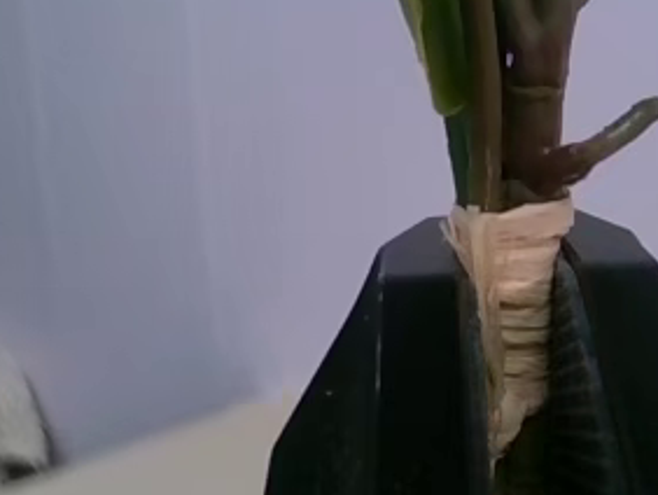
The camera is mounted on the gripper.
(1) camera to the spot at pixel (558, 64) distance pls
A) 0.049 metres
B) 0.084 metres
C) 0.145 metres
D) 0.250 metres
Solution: B
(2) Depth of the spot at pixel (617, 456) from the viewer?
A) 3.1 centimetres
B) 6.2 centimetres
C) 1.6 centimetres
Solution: B
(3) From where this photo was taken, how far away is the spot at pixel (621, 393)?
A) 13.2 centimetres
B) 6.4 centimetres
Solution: B
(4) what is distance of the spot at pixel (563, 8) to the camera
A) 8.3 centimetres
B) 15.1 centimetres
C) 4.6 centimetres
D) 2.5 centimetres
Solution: A
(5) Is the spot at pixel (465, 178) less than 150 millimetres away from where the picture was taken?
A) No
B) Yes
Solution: B
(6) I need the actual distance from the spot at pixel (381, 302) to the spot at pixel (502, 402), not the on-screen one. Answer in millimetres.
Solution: 17 millimetres
